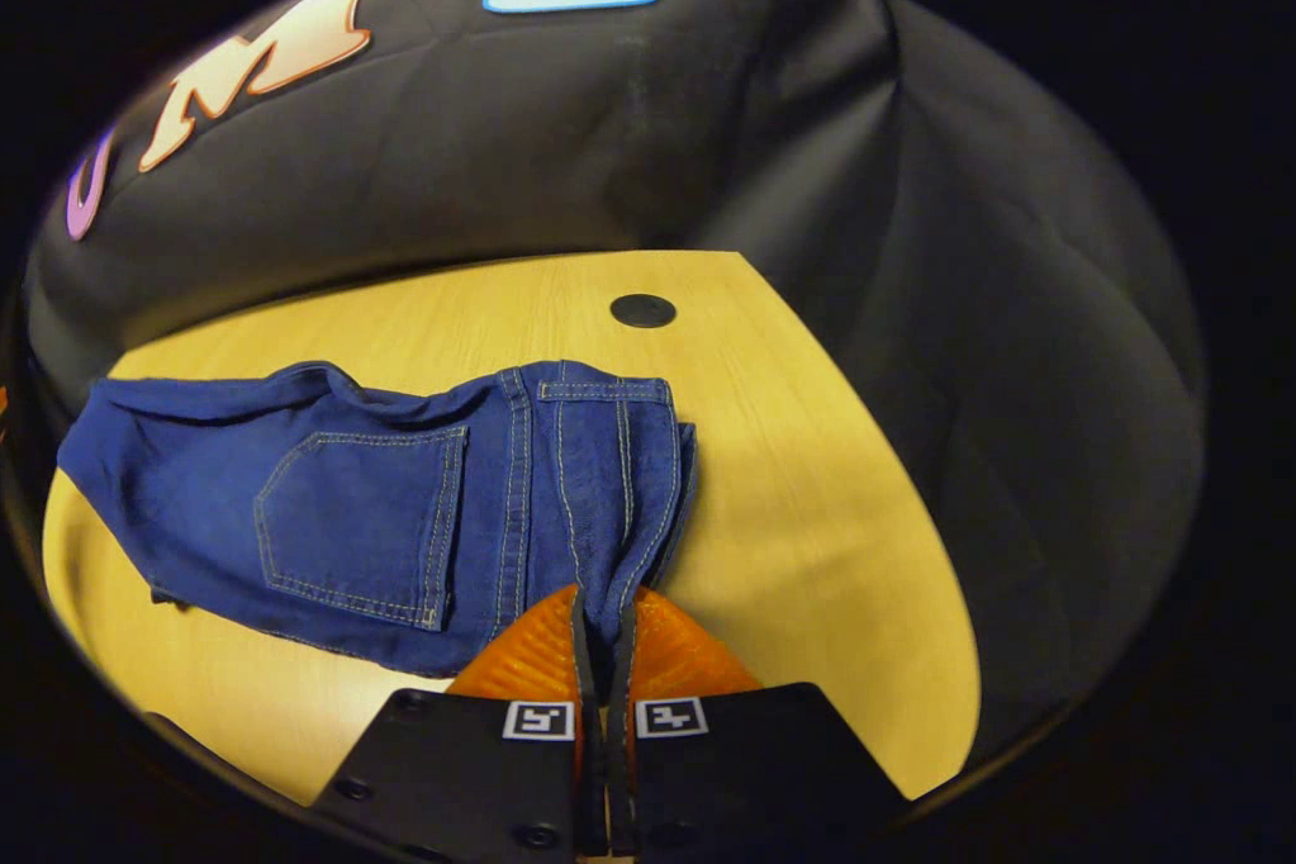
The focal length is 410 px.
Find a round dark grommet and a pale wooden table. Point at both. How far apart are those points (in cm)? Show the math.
Round dark grommet: at (641, 309), depth ≈ 34.2 cm
Pale wooden table: at (805, 511), depth ≈ 19.7 cm
Offset in the image plane ≈ 17.9 cm
Depth offset = 34.2 - 19.7 = 14.5 cm
Total distance = √(offset in the image plane² + depth offset²) = √(17.9² + 14.5²) = 23.0 cm
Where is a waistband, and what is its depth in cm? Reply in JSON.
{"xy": [604, 393], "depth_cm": 21.0}
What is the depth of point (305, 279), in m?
0.344
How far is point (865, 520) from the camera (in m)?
0.190
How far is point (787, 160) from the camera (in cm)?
31.7
